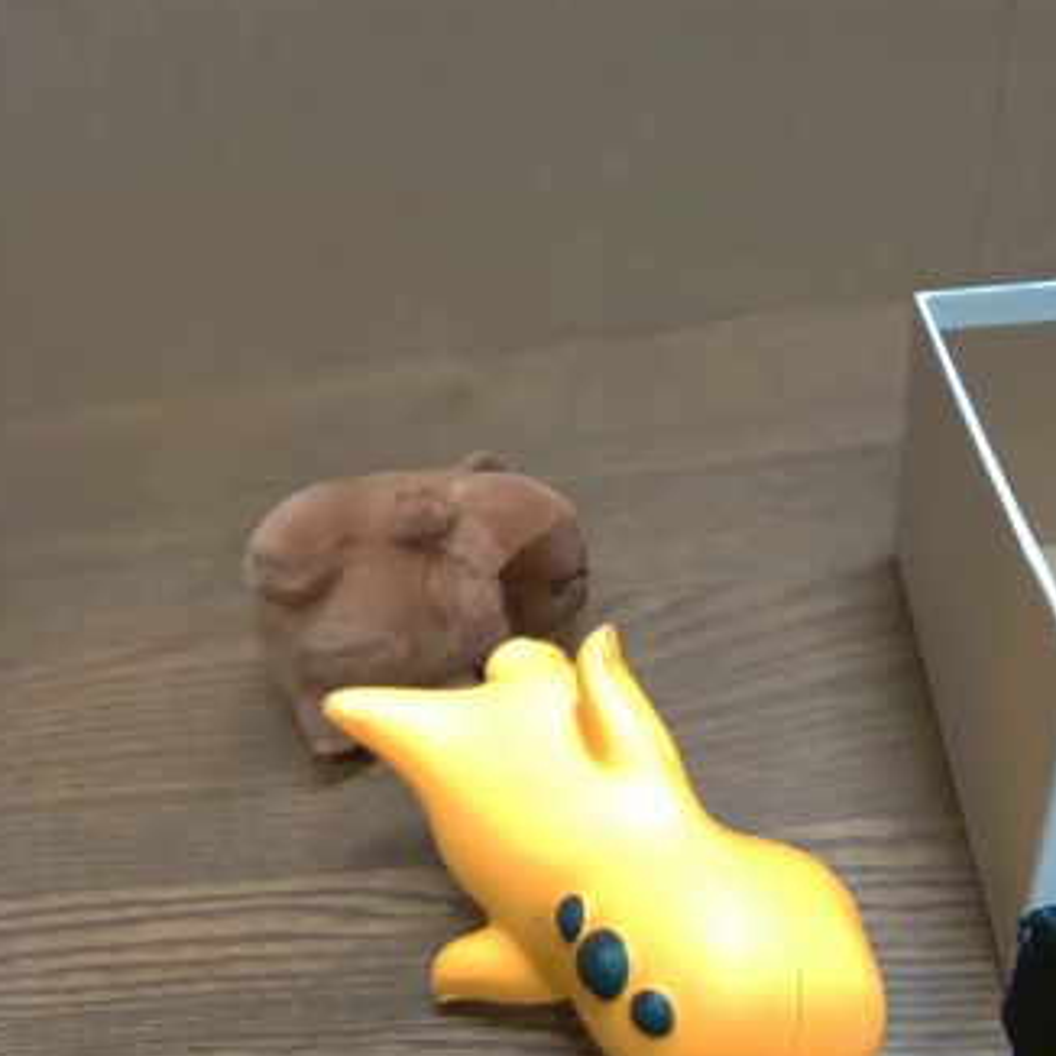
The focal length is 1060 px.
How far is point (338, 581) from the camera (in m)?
0.322
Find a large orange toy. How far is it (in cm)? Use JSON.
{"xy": [675, 924], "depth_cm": 20.4}
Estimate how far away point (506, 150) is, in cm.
54.9
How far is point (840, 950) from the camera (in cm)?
20.6
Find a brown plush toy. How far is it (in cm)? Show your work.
Pixel: (416, 565)
Edges: (267, 653), (556, 493)
Size in the image = √((556 − 267)² + (653 − 493)²) = 330 px
True size ≈ 10.5 cm
Distance = focal length × true size ÷ size in the image = 1060 × 10.5 ÷ 330 = 33.7 cm
